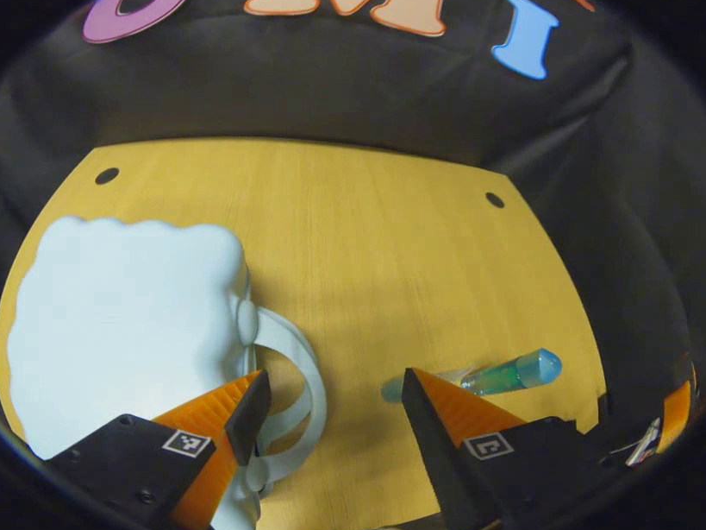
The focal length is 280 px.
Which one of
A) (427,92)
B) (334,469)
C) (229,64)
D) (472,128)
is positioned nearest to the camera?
(334,469)

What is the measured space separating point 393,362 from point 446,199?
399 millimetres

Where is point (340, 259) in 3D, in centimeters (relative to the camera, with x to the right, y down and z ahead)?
(-1.9, -0.9, 40.1)

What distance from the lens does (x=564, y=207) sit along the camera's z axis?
660 millimetres

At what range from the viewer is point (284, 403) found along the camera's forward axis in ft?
0.852

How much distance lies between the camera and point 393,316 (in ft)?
1.203

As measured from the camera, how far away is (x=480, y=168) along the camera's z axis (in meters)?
0.653

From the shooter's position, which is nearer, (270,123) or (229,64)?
(229,64)

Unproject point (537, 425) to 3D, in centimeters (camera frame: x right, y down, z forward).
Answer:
(6.7, 6.6, 6.6)

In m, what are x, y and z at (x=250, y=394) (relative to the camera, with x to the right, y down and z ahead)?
(-0.049, 0.072, 0.114)

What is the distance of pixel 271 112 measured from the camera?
0.453 metres

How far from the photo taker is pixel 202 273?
6.33 inches

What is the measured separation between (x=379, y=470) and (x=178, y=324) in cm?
29.0

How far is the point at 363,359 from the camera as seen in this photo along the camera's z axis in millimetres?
323

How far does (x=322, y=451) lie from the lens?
241 millimetres

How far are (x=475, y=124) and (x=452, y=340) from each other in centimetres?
52.7

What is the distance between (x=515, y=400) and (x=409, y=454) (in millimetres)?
197

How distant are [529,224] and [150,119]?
0.942 meters

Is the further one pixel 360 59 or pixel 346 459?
pixel 360 59

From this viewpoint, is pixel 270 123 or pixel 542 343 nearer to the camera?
pixel 542 343

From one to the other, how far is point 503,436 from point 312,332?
281 millimetres

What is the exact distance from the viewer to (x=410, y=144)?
0.570 m

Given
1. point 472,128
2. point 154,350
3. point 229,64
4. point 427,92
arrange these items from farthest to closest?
1. point 472,128
2. point 427,92
3. point 229,64
4. point 154,350
